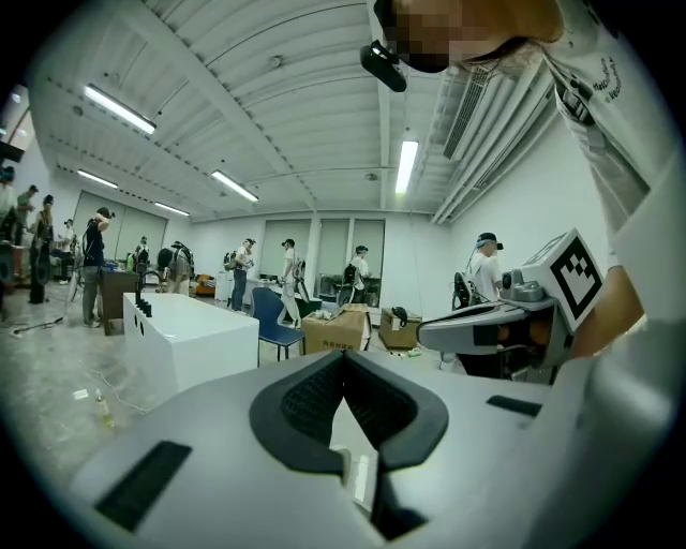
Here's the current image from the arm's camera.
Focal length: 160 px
In camera coordinates, the surface at 458,226 has a depth of 3.23 m.
The range from the camera to the surface at 268,143 is 1.92 m.
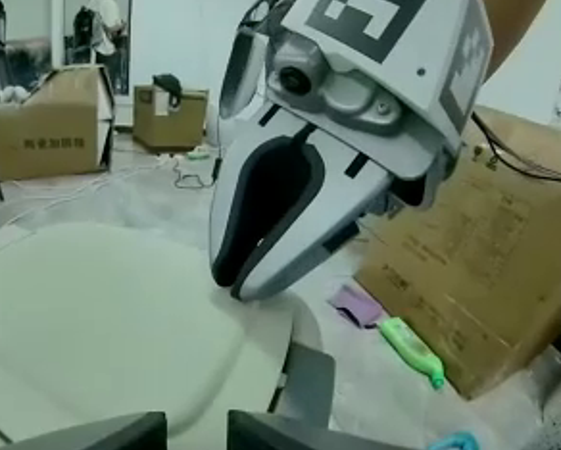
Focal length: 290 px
In camera coordinates, the surface at 189,104 has a depth of 2.34 m.
The range from the camera to the surface at 125,168 is 1.85 m.
